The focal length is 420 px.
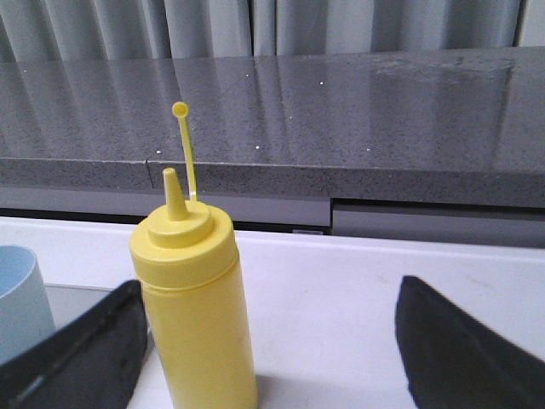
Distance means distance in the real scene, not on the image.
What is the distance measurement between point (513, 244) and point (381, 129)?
203 millimetres

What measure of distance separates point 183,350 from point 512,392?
0.722ft

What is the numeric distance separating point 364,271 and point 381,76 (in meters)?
0.467

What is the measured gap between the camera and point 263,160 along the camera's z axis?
1.595ft

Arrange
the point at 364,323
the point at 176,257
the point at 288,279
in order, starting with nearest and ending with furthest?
1. the point at 176,257
2. the point at 364,323
3. the point at 288,279

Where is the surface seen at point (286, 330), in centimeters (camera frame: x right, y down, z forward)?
(1.5, 12.4, 38.5)

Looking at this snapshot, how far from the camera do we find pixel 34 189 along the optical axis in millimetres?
571

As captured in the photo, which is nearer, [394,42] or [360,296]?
[360,296]

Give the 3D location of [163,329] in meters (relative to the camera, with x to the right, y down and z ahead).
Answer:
(-0.064, 0.080, 0.250)

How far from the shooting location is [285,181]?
479 mm

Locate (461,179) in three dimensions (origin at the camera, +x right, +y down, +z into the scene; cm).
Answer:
(19.6, -1.6, 43.3)

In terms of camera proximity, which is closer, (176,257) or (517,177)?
(176,257)

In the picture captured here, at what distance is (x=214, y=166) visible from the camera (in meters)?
0.490

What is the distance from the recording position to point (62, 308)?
379mm

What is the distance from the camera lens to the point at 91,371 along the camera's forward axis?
82 millimetres

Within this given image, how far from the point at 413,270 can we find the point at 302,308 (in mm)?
129

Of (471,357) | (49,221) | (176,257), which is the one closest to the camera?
(471,357)

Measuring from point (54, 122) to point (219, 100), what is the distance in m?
0.264

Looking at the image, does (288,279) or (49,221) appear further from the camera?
(49,221)

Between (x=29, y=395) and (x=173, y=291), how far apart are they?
6.69 inches

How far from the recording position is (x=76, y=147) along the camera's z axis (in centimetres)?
56.3

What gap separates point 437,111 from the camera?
0.595m

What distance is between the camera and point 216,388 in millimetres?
275
